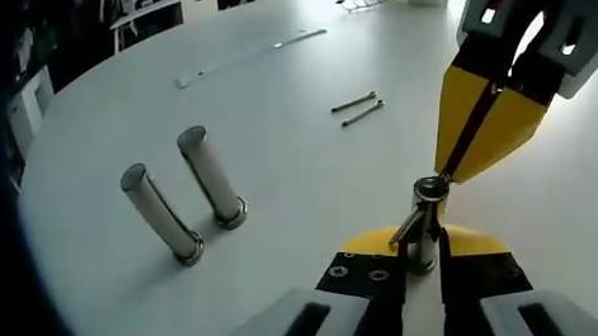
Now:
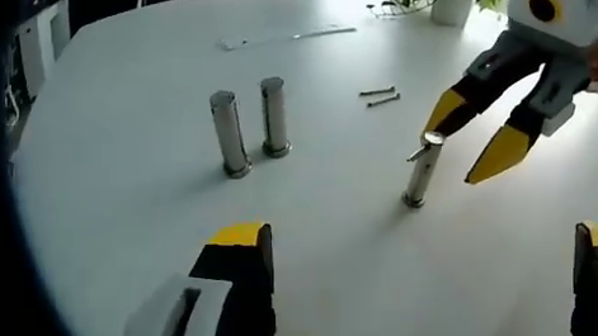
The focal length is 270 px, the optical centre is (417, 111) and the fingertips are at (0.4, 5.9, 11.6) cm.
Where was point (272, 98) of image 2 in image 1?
[196, 156]
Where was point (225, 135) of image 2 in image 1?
[154, 219]
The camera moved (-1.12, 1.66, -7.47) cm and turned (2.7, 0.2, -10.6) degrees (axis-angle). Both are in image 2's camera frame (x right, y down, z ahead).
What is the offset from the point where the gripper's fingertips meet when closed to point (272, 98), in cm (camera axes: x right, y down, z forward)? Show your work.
Match in image 1: (196, 156)
Lens distortion: too large to triangulate
Depth by eye ≈ 17.5 cm
Right of the camera ≈ -10.6 cm
Down from the camera ≈ -0.9 cm
From the fingertips = (right, down, depth) − fingertips = (-10.6, -0.9, 17.5) − (0.4, 5.9, 11.6) = (-11.0, -6.8, 5.9) cm
Between the fingers? no
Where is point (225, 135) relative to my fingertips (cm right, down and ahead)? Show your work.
Match in image 1: (154, 219)
Lens distortion: too large to triangulate
Depth by eye ≈ 15.2 cm
Right of the camera ≈ -13.4 cm
Down from the camera ≈ 1.7 cm
From the fingertips = (right, down, depth) − fingertips = (-13.4, 1.7, 15.2) − (0.4, 5.9, 11.6) = (-13.8, -4.2, 3.6) cm
Between the fingers? no
